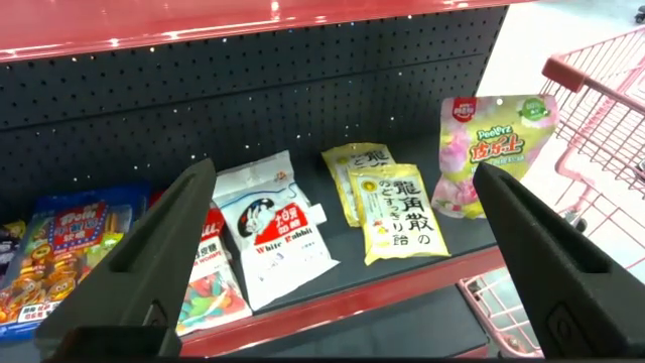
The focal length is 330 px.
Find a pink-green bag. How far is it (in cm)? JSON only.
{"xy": [495, 151], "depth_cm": 49.2}
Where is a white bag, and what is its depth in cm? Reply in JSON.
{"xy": [277, 242], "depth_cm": 48.4}
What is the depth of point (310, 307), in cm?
46.5
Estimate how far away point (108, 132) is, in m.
0.506
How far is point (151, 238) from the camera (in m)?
0.090
